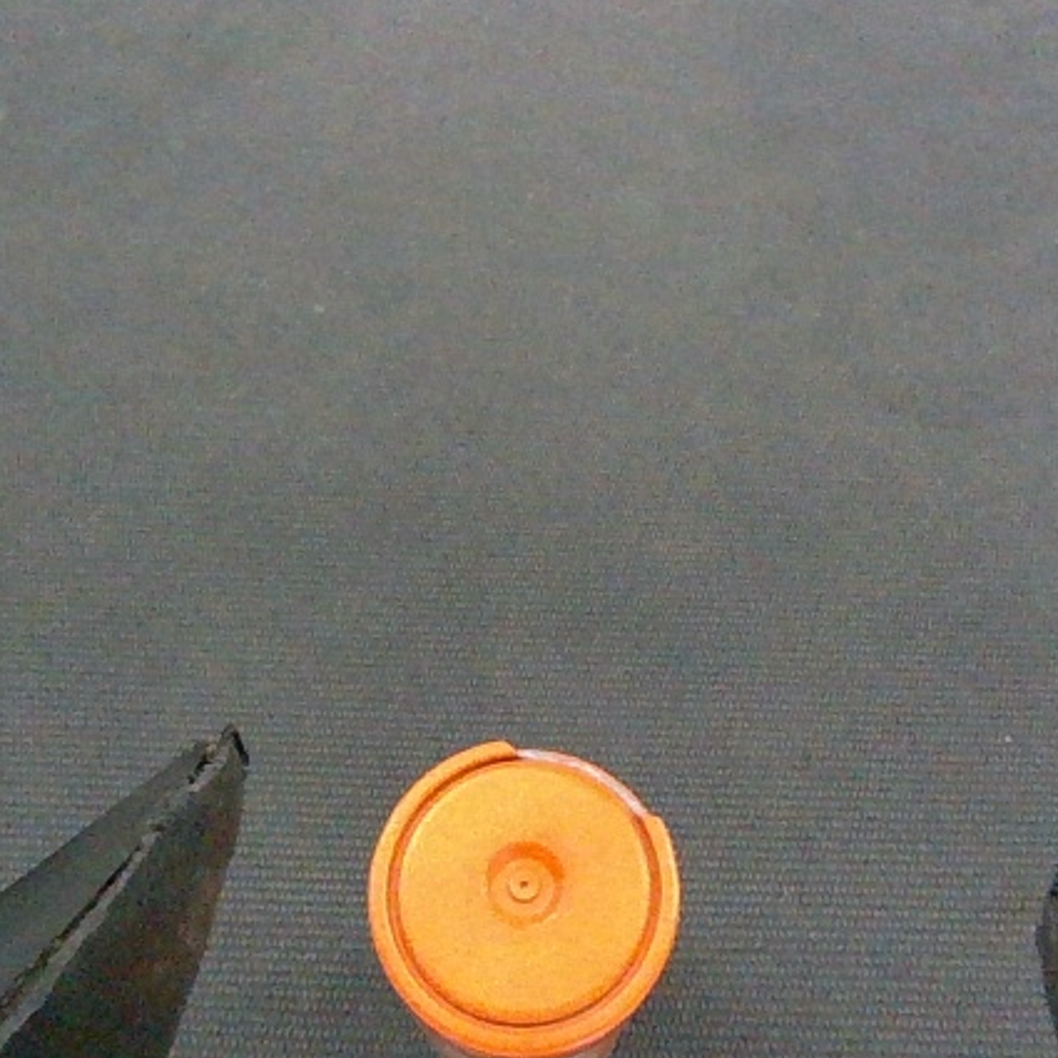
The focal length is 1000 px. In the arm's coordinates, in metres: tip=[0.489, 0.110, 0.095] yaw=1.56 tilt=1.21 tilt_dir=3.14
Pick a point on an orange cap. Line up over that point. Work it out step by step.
Orange cap: at (526, 919)
Where the gripper would land: (597, 937)
Offset right in the image ≈ -0.010 m
Offset up in the image ≈ 0.003 m
Image right, in the arm's axes = (cos(yaw), sin(yaw)) = (cos(1.56), sin(1.56)) = (0.011, 1.000)
Image up, in the arm's axes = (-sin(yaw), cos(yaw)) = (-1.000, 0.011)
Move = offset right × image right + offset up × image up = -0.010 × (0.011, 1.000) + 0.003 × (-1.000, 0.011) = (-0.003, -0.010) m
New position = tip + move = (0.489, 0.110) + (-0.003, -0.010) = (0.486, 0.100) m
Distance to move = √((-0.003)² + (-0.010)²) = 0.010 m
Lined up before moving (within 0.02 m)? 0.010 < 0.02, so yes
